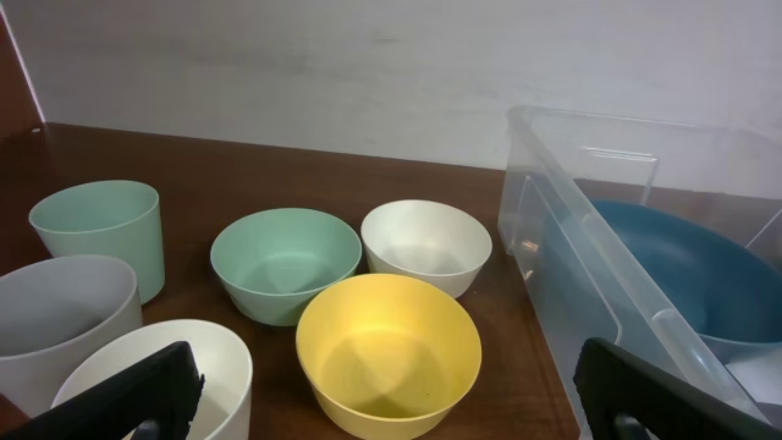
If the white cup at (69,297) were nudged toward the picture's centre line, which way would it travel, left or right? Right
Which side of centre would the mint cup at (95,219) appear on in a copy of this photo wrongly mirrored left-to-right twice, left or right? Left
From the camera's view, does the mint cup at (95,219) add to the count of things on the gripper's right side? No
